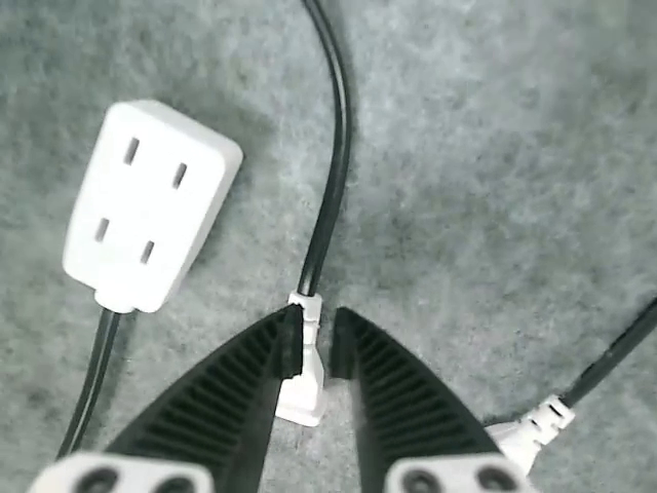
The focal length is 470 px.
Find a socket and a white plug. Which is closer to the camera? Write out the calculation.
Socket: pixel (145, 204), depth ≈ 12.3 cm
White plug: pixel (301, 399), depth ≈ 15.1 cm
Compare the depths: 12.3 < 15.1
Closer: socket
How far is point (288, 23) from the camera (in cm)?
12.5
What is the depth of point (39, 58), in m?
0.130
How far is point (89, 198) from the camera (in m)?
0.123
